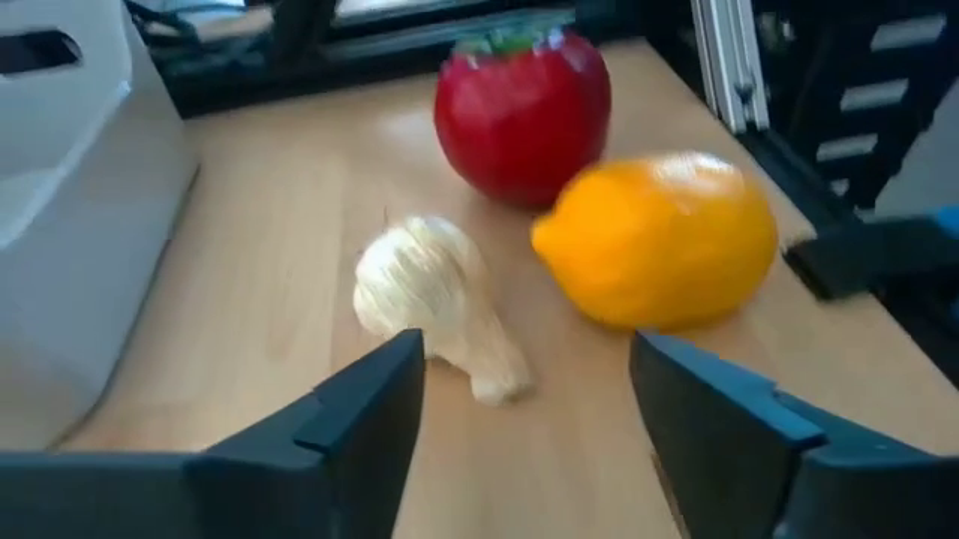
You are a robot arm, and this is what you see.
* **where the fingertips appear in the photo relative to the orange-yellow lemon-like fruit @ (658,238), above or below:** Below
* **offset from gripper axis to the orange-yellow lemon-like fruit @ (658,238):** 4 centimeters to the right, 2 centimeters up
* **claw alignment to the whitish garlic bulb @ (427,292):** 3 centimeters to the left, 0 centimeters up
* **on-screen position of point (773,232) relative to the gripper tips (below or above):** Above
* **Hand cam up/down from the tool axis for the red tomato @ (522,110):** Up
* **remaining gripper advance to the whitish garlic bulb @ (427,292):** 3 centimeters
